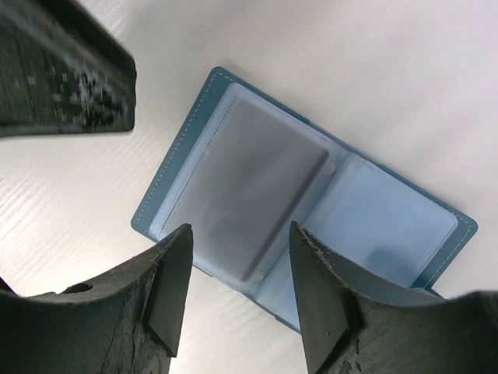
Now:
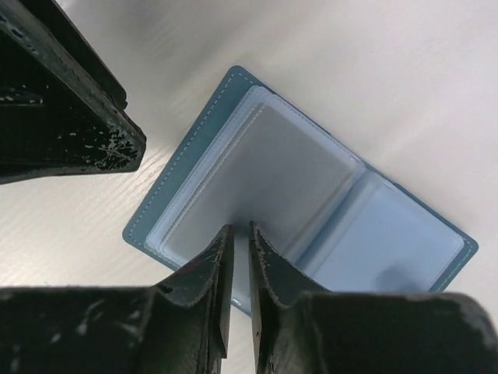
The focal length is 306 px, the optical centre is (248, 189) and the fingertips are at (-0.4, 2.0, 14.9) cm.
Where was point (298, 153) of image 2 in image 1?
[274, 140]
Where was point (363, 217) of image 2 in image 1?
[346, 199]
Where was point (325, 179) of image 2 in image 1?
[302, 163]
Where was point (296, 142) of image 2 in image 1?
[271, 130]
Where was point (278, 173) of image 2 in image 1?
[258, 159]
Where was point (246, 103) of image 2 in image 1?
[225, 99]
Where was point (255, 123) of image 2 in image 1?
[233, 115]
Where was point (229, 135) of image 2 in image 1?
[213, 128]
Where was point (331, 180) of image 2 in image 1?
[310, 164]
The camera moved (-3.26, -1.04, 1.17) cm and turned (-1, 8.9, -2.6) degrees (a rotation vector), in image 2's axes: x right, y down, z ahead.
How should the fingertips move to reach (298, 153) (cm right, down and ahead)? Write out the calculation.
Match in image 1: (274, 140)
Lens distortion: small
With the camera's turn undone = (274, 140) rotated by (1, -8.9, 2.6) degrees = (229, 135)
Disparity in x = 229 - 298 = -69 px
Pixels from centre = 229 - 248 = -19 px
Depth = (focal length × move right - pixels from centre × move ahead) / disparity = (306 × (-3.26) - (-19) × 1.17) / (-69) = (-997.56 - (-22.23)) / (-69) = -975.33 / (-69) = 14.1 cm
Right of the camera = (x - centre x) × depth / focal length = (298 - 248) × 14.1 / 306 = 2.3 cm
Down from the camera = (y - centre y) × depth / focal length = (153 - 189) × 14.1 / 306 = -1.7 cm
From the fingertips = (right, down, depth) - fingertips = (2.3, -1.7, 14.1) - (-0.4, 2.0, 14.9) = (2.7, -3.7, -0.8) cm
If I closed now, would that point be between the fingertips? no
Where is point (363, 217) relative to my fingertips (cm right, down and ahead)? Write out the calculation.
Match in image 1: (346, 199)
Lens distortion: small
With the camera's turn undone = (346, 199) rotated by (1, -8.9, 2.6) degrees = (295, 197)
Disparity in x = 295 - 363 = -68 px
Pixels from centre = 295 - 248 = 47 px
Depth = (focal length × move right - pixels from centre × move ahead) / disparity = (306 × (-3.26) - 47 × 1.17) / (-68) = (-997.56 - 54.99) / (-68) = -1052.55 / (-68) = 15.5 cm
Right of the camera = (x - centre x) × depth / focal length = (363 - 248) × 15.5 / 306 = 5.8 cm
Down from the camera = (y - centre y) × depth / focal length = (217 - 189) × 15.5 / 306 = 1.4 cm
From the fingertips = (right, down, depth) - fingertips = (5.8, 1.4, 15.5) - (-0.4, 2.0, 14.9) = (6.2, -0.6, 0.6) cm
If I closed now, would that point be between the fingertips? no
